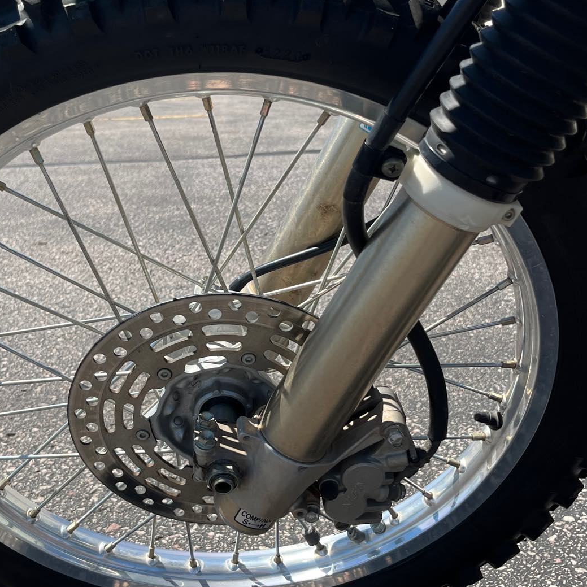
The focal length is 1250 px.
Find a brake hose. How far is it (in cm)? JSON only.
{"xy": [412, 339], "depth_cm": 92.7}
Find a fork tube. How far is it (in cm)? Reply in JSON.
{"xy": [363, 329], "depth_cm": 85.3}
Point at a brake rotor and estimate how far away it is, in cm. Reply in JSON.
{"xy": [174, 388], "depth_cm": 96.1}
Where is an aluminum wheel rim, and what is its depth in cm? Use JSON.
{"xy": [183, 562], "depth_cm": 103.1}
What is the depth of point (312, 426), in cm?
88.8
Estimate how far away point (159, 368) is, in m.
0.952
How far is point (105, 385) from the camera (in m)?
0.947
